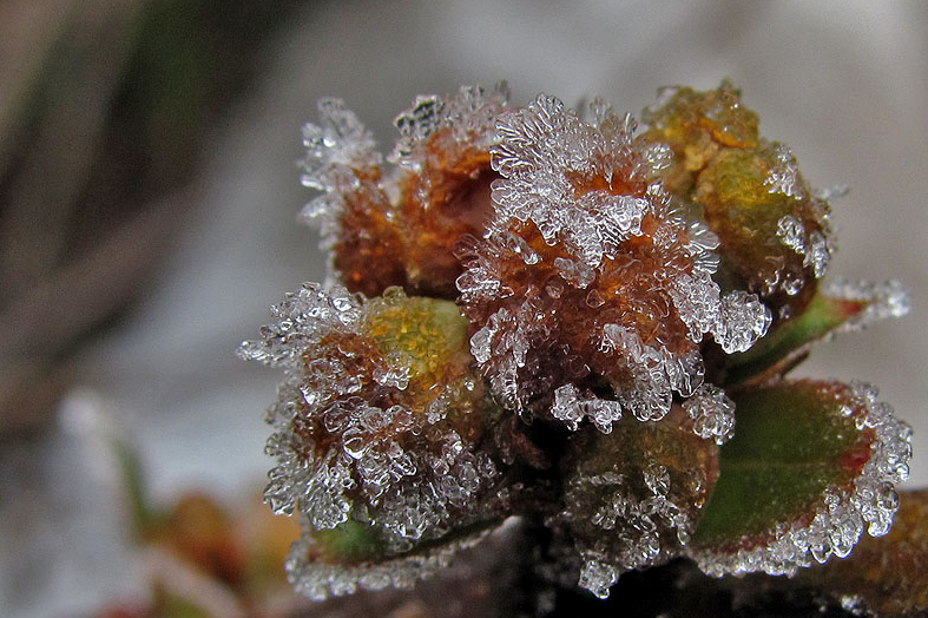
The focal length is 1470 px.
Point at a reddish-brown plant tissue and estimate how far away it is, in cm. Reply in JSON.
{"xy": [567, 347], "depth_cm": 3.3}
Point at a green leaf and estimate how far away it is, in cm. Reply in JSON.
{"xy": [801, 477], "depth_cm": 3.4}
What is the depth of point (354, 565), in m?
0.035
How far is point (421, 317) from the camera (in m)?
0.033
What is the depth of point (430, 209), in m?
0.036
